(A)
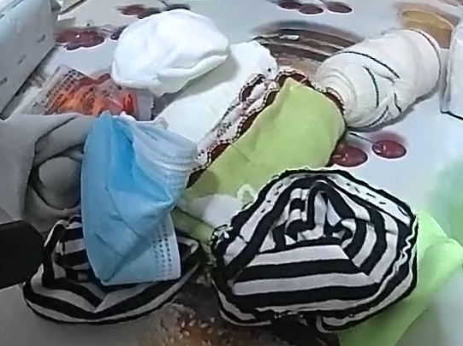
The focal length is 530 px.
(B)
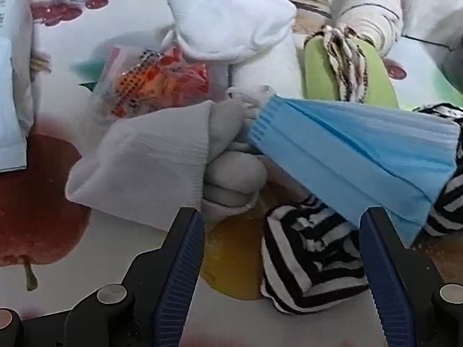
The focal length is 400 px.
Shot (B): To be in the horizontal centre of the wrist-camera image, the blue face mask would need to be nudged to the left.
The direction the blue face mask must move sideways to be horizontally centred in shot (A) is right.
